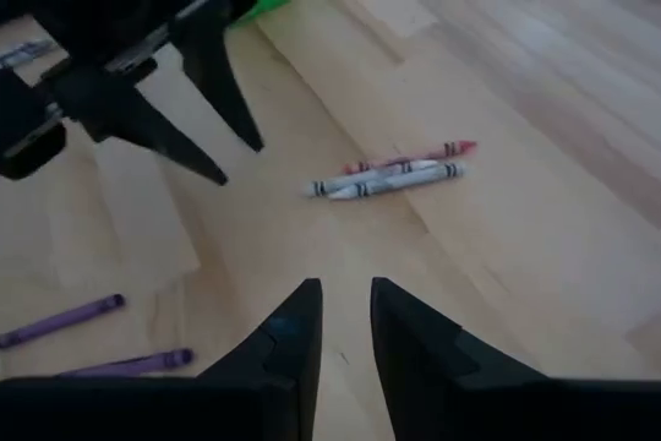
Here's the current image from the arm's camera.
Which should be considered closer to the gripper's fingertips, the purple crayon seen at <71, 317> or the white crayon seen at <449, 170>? white crayon
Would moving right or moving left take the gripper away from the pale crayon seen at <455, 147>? left
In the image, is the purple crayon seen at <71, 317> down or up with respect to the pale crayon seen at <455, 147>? down
